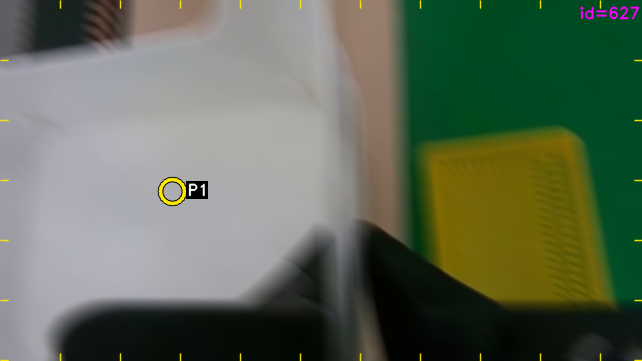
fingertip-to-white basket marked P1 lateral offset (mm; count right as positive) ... -81
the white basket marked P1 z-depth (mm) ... 151
